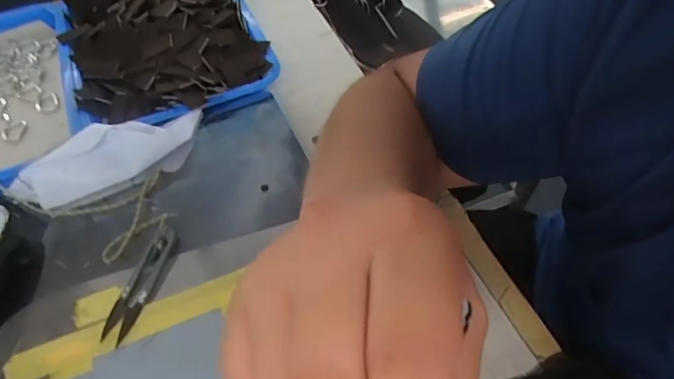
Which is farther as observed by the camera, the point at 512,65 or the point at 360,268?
the point at 512,65

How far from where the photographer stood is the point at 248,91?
0.513 metres

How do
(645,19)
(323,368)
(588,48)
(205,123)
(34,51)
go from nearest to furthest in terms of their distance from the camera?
(323,368)
(645,19)
(588,48)
(205,123)
(34,51)

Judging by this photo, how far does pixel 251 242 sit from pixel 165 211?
8.9cm

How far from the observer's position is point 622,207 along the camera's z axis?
0.269 m

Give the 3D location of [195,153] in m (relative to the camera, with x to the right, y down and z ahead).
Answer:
(-0.142, -0.036, 0.471)

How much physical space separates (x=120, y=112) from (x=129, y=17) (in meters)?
0.136

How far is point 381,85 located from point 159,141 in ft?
0.755

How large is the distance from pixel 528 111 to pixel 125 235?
34.2cm

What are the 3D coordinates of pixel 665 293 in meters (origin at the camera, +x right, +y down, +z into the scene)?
(0.187, 0.059, 0.267)

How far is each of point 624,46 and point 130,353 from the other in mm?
380

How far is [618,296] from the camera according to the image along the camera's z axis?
0.304m

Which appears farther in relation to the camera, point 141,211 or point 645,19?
point 141,211

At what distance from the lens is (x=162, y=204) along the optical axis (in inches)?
17.25

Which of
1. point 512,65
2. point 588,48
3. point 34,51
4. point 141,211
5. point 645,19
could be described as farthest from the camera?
point 34,51

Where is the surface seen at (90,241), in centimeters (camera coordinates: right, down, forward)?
(-21.8, 4.6, 41.7)

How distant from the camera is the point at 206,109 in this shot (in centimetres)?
50.4

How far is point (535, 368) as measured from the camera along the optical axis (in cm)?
36.9

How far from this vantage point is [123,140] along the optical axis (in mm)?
460

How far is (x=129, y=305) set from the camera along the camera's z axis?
37.9 centimetres

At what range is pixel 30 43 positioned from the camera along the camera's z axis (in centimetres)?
59.6

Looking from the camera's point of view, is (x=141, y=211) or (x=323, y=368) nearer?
(x=323, y=368)

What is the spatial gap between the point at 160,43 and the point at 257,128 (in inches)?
6.48
